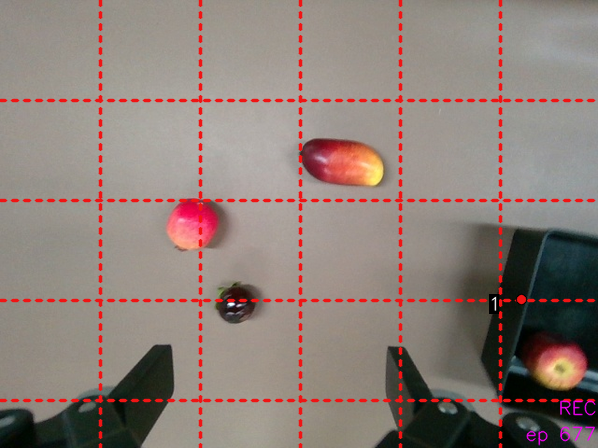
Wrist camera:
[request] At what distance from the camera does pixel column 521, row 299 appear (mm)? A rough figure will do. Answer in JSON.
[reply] {"result_mm": 459}
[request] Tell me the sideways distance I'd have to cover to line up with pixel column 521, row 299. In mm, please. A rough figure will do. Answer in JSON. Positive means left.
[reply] {"left_mm": -290}
